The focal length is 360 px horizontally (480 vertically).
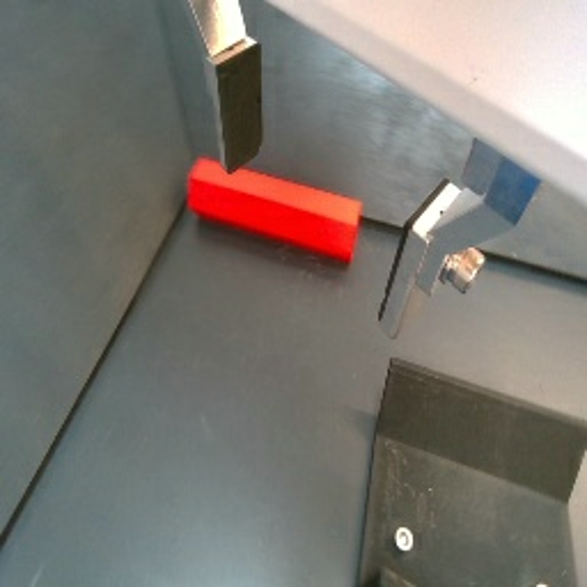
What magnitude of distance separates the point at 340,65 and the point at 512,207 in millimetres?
272

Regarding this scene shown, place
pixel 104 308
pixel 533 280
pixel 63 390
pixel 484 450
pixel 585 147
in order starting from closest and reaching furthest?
pixel 585 147 < pixel 484 450 < pixel 63 390 < pixel 104 308 < pixel 533 280

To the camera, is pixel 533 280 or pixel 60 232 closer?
pixel 60 232

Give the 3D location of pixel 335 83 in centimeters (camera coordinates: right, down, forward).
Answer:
(4.5, -14.4, 32.3)

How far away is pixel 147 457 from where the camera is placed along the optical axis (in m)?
0.24

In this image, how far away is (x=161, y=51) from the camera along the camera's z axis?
34.5 centimetres

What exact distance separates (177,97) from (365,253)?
217mm

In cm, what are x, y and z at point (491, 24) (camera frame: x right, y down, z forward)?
(3.5, -3.5, 6.1)

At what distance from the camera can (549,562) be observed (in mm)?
205

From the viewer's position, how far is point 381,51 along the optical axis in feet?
0.23

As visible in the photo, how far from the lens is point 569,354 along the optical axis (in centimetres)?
27.5

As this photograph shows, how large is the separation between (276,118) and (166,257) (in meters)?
0.14

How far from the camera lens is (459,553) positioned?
0.681 ft

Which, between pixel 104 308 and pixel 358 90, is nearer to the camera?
pixel 104 308

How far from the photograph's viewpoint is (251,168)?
1.137 feet

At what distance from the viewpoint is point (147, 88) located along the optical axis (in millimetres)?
328

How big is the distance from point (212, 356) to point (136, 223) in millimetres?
111

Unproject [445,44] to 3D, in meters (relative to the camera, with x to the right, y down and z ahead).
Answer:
(0.029, -0.034, 0.064)

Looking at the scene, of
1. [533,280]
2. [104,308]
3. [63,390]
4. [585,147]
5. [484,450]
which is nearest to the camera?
[585,147]

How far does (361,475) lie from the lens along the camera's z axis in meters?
0.23

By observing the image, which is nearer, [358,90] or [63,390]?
[63,390]

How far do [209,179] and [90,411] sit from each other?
6.58 inches

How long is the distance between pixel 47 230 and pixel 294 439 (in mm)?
206
